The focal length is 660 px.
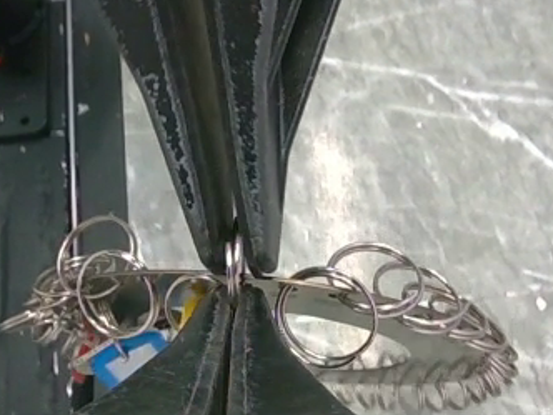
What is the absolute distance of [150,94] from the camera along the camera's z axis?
0.122 meters

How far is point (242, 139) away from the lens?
0.404 ft

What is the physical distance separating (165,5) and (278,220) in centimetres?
5.1

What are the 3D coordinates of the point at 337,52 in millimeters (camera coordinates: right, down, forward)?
(44, -113, 481)

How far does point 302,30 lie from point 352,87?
1.091ft

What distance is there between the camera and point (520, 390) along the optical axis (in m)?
0.393

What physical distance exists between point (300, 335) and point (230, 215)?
0.277 metres

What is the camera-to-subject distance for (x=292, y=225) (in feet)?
1.413

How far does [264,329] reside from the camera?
0.373 ft

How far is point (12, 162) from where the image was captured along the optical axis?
443 millimetres

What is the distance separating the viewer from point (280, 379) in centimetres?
9.1

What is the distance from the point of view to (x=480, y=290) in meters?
0.415

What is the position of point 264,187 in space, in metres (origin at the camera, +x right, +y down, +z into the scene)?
(-0.003, -0.004, 0.130)

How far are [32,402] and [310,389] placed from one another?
1.136ft

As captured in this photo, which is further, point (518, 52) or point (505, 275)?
point (518, 52)

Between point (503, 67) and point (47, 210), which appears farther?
point (503, 67)

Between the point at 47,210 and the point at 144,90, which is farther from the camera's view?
the point at 47,210
